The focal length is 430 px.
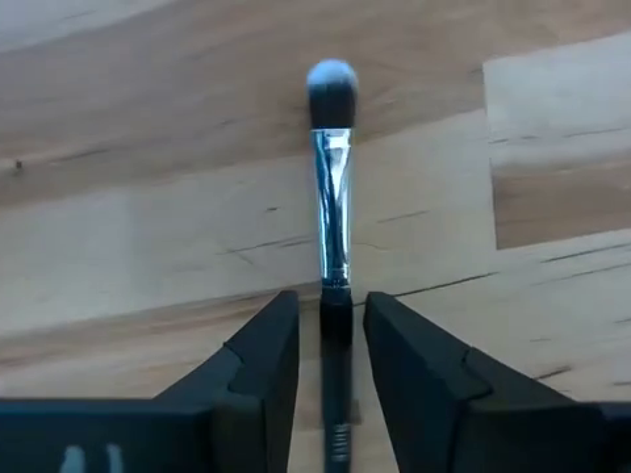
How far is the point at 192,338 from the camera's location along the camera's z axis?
0.106 m

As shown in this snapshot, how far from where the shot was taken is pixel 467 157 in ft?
0.302

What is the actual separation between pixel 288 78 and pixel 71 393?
0.099 m

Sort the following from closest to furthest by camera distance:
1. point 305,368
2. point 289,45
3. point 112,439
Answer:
1. point 112,439
2. point 289,45
3. point 305,368

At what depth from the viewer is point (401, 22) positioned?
0.278 feet

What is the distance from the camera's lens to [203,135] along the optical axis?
0.302ft

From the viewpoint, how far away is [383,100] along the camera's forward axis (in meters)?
0.089

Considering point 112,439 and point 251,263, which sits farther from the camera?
point 251,263

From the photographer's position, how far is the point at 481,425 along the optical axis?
5.5 cm

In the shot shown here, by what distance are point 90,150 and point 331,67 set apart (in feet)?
0.185

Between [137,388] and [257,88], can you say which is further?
[137,388]

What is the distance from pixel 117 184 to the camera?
9.6 centimetres

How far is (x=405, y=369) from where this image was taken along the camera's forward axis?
7.9 centimetres

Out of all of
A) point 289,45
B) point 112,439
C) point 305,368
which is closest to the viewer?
point 112,439

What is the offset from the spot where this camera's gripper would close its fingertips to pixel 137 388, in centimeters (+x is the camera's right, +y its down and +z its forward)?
(-5.4, 2.0, 0.1)

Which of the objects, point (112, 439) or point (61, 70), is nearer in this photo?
point (112, 439)

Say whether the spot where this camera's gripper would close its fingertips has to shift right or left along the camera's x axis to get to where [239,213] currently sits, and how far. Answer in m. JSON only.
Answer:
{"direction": "left", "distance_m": 0.024}

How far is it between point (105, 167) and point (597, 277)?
0.377ft

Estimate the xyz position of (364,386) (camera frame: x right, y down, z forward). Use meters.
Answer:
(0.012, 0.038, 0.108)

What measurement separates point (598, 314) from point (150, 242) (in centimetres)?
10.7

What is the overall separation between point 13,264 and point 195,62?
67 millimetres

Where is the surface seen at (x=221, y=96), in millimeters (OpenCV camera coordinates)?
(-20, -30, 90)

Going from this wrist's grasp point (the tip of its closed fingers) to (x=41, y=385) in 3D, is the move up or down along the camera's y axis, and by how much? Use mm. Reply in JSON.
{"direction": "down", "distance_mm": 20}

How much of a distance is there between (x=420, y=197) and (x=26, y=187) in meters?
0.090

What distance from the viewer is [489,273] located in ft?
0.326

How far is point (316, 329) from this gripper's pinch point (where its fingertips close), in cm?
0.9

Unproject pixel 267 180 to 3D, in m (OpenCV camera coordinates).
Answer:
(-0.011, -0.012, 0.094)
